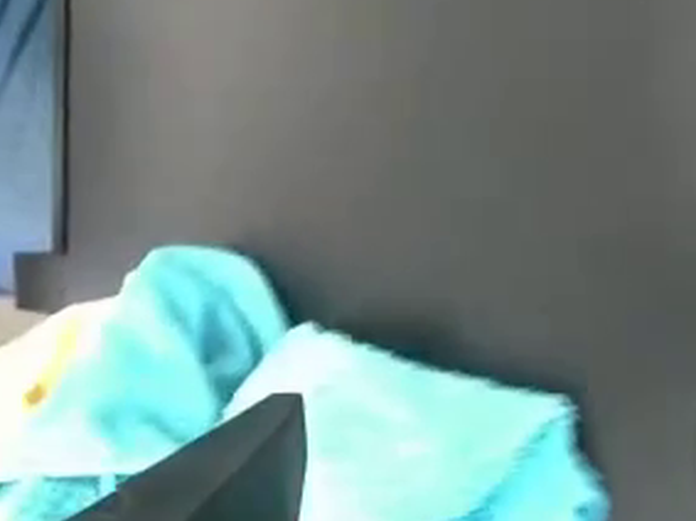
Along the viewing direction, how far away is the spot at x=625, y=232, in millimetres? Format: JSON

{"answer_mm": 218}

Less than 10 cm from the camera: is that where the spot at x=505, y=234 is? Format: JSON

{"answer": false}

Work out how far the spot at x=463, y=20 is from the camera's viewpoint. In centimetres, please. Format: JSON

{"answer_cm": 24.3}

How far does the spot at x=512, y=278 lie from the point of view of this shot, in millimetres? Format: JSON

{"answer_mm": 236}

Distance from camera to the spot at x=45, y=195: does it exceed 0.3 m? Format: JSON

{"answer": true}

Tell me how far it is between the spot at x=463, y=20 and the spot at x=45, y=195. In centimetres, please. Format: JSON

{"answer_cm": 54.5}

